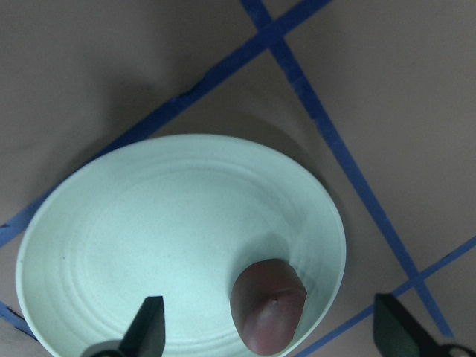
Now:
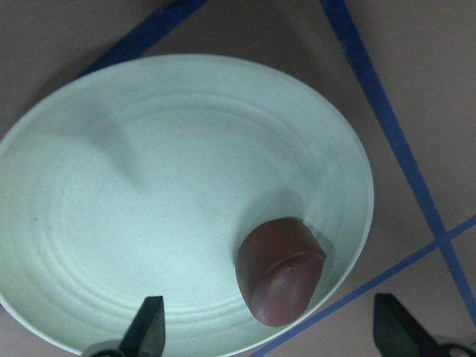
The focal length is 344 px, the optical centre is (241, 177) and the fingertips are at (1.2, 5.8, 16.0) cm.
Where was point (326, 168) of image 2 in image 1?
[306, 217]
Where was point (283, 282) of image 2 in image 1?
[269, 314]
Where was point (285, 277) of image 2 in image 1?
[272, 310]
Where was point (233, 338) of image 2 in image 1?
out of view
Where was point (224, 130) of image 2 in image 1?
[220, 186]
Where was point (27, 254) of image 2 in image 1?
[54, 287]
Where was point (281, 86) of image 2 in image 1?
[264, 155]
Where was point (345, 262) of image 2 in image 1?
[326, 297]
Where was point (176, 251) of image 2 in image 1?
[179, 286]
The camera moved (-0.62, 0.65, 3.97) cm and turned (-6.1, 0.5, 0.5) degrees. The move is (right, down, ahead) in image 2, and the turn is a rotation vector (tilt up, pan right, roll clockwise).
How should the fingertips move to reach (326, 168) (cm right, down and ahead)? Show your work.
In image 1: (306, 217)
Lens distortion: small
Corrected for the turn = (306, 217) rotated by (6.1, -0.5, -0.5) degrees = (303, 180)
Parallax in x = 303 - 326 = -23 px
Pixels from centre = 303 - 241 = 62 px
Depth = (focal length × move right - pixels from centre × move ahead) / parallax = (344 × (-0.62) - 62 × 3.97) / (-23) = (-213.28 - 246.14) / (-23) = -459.42 / (-23) = 20.0 cm
Right of the camera = (x - centre x) × depth / focal length = (326 - 241) × 20.0 / 344 = 4.9 cm
Down from the camera = (y - centre y) × depth / focal length = (168 - 177) × 20.0 / 344 = -0.5 cm
Offset = (right, down, depth) - fingertips = (4.9, -0.5, 20.0) - (1.2, 5.8, 16.0) = (3.7, -6.3, 4.0) cm
Between the fingers? no
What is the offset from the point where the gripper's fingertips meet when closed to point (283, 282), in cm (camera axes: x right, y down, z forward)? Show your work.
In image 1: (269, 314)
Lens distortion: small
Corrected for the turn = (269, 314) rotated by (6.1, -0.5, -0.5) degrees = (266, 273)
Parallax in x = 266 - 283 = -17 px
Pixels from centre = 266 - 241 = 25 px
Depth = (focal length × move right - pixels from centre × move ahead) / parallax = (344 × (-0.62) - 25 × 3.97) / (-17) = (-213.28 - 99.25) / (-17) = -312.53 / (-17) = 18.4 cm
Right of the camera = (x - centre x) × depth / focal length = (283 - 241) × 18.4 / 344 = 2.2 cm
Down from the camera = (y - centre y) × depth / focal length = (282 - 177) × 18.4 / 344 = 5.6 cm
Offset = (right, down, depth) - fingertips = (2.2, 5.6, 18.4) - (1.2, 5.8, 16.0) = (1.0, -0.2, 2.4) cm
Between the fingers? no
